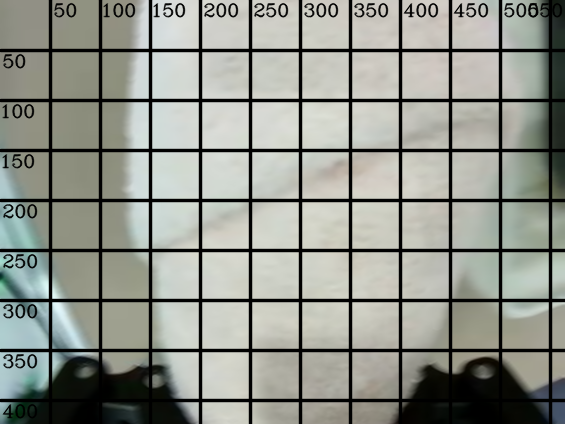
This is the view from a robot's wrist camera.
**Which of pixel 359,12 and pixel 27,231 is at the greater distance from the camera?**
Pixel 27,231

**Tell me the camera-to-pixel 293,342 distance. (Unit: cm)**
8 cm

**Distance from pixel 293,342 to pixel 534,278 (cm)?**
29 cm

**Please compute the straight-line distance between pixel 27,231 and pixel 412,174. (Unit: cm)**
54 cm

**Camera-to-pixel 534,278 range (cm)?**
31 cm

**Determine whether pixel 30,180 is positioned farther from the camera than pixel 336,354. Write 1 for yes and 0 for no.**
1

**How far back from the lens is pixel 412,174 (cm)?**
7 cm

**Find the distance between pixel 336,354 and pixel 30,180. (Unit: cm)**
33 cm

